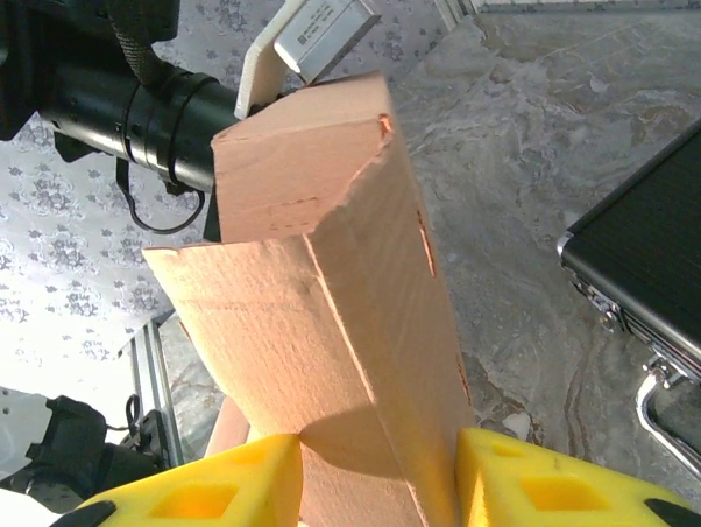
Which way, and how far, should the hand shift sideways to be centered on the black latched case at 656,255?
right 16.5 centimeters
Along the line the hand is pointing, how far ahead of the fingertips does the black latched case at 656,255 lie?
17.5 centimeters
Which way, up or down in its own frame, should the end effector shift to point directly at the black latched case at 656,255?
down
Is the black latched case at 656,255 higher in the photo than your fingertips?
yes
